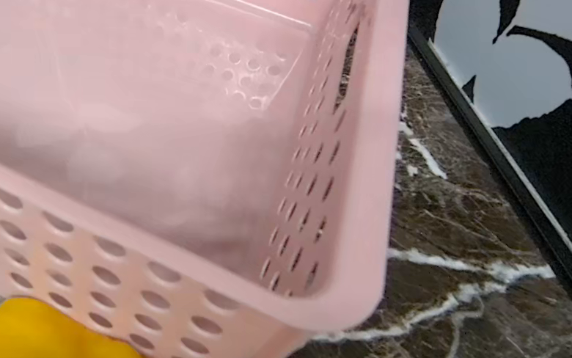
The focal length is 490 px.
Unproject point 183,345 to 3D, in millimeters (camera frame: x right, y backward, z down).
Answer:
(-28, -134, 43)

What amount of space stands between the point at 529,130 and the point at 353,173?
0.955 feet

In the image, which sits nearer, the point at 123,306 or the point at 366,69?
the point at 123,306

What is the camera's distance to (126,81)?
0.242m

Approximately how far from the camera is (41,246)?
11.7 centimetres

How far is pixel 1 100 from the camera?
205 millimetres

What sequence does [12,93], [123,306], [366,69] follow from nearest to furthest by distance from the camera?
[123,306] < [366,69] < [12,93]

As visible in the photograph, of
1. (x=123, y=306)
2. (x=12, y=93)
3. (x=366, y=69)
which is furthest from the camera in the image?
(x=12, y=93)

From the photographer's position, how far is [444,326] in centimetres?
23.1

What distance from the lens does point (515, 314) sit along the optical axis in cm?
24.9

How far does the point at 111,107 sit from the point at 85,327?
0.115 meters

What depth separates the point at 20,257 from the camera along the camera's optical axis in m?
0.127

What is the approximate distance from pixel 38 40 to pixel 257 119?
122mm

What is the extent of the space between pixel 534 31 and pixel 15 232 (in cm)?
36.7

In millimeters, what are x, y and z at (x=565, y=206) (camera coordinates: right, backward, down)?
(157, -371, 15)

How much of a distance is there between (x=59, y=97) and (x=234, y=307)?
0.159 metres

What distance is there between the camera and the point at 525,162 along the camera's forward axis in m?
0.395

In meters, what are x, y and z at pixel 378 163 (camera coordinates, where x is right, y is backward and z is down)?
(0.021, -0.141, -0.004)

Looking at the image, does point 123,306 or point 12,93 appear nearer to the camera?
point 123,306

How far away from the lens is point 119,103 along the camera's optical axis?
0.231 m

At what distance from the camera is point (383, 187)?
0.136 metres

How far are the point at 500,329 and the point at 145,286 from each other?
172 millimetres
